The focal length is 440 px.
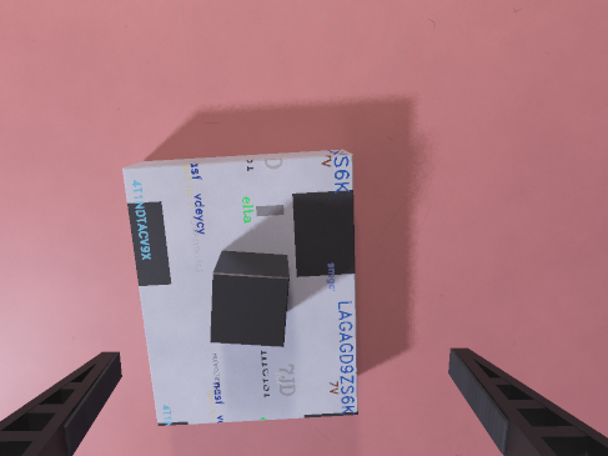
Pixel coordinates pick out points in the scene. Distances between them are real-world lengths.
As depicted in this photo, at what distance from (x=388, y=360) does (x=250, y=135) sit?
0.18 metres

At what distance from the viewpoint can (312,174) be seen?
0.24 meters

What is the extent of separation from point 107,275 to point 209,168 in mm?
114

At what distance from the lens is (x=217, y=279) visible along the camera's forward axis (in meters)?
0.21

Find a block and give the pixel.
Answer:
(250, 299)

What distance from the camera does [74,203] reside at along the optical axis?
0.895 ft

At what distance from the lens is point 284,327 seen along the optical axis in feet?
0.72

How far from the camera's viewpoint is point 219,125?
0.27m

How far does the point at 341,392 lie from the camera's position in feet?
0.91

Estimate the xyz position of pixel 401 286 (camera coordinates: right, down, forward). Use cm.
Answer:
(6.6, 4.0, 30.2)

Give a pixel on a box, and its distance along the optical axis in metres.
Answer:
(246, 220), 0.245 metres

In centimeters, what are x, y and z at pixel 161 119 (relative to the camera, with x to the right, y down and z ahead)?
(-8.9, -6.8, 26.4)

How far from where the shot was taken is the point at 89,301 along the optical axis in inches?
11.41

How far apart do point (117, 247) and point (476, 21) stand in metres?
0.26

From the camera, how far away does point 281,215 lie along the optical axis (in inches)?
9.66
